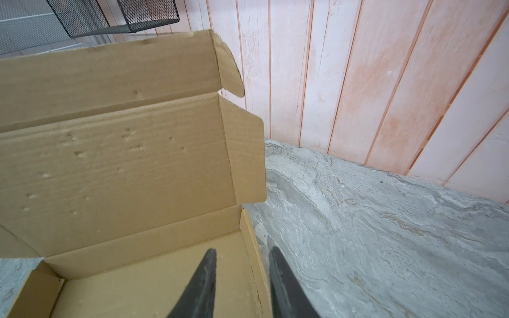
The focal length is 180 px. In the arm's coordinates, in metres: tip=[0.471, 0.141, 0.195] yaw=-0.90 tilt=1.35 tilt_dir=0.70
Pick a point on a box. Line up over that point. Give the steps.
Box: pixel (133, 158)
Spot straight below the gripper: below the image
Offset right in the image ≈ -0.100 m
Offset up in the image ≈ 0.088 m
Image right, in the arm's axes = (cos(yaw), sin(yaw)) = (cos(-0.90), sin(-0.90)) = (0.622, -0.783)
Image up, in the arm's axes = (-sin(yaw), cos(yaw)) = (0.783, 0.622)
Move = offset right * image right + offset up * image up = -0.100 * (0.622, -0.783) + 0.088 * (0.783, 0.622) = (0.007, 0.133) m
Target = tip + move = (0.471, 0.141) + (0.007, 0.133) = (0.478, 0.274) m
Distance to move = sqrt(0.007^2 + 0.133^2) = 0.133 m
Lined up before the move (within 0.02 m)? 0.133 >= 0.02, so no
